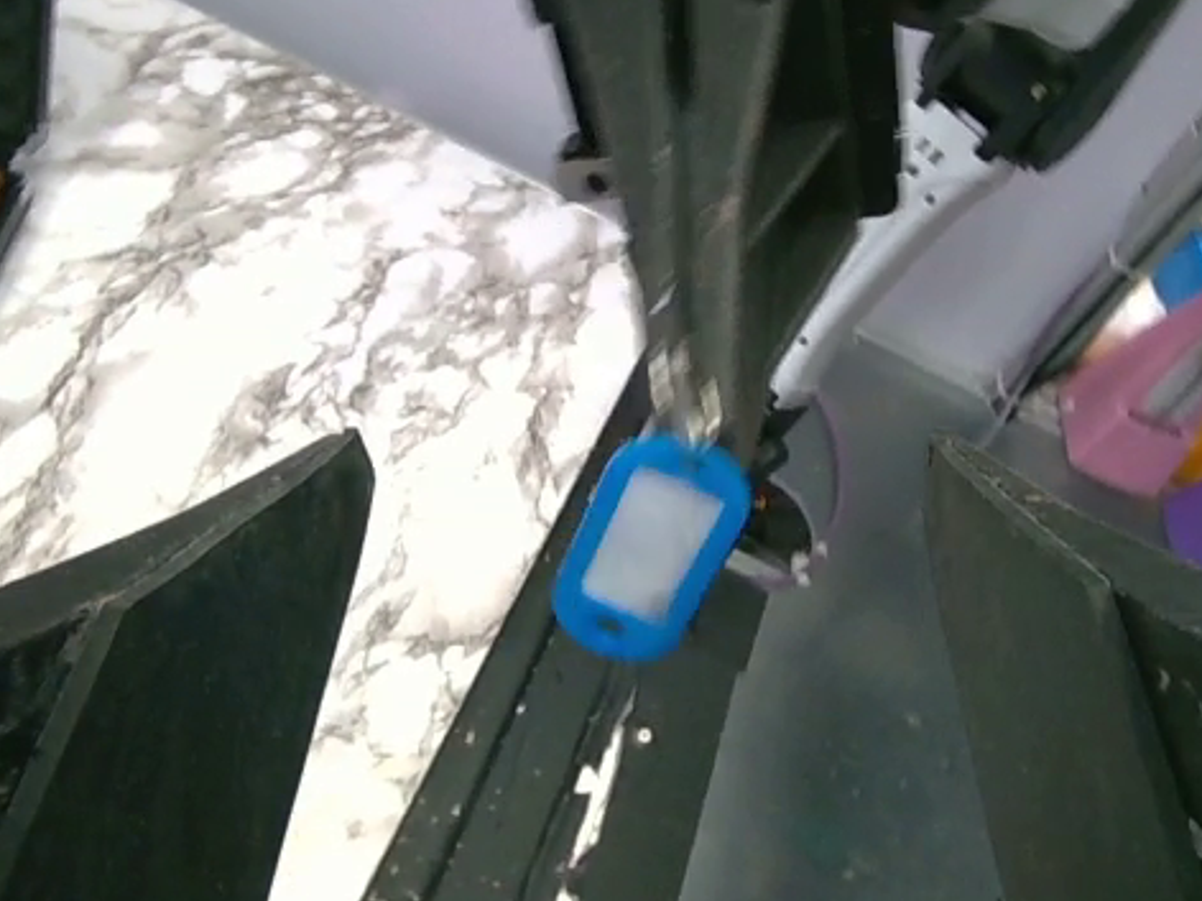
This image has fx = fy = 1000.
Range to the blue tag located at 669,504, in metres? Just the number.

0.152

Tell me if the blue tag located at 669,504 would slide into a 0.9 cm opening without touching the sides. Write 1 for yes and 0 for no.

0

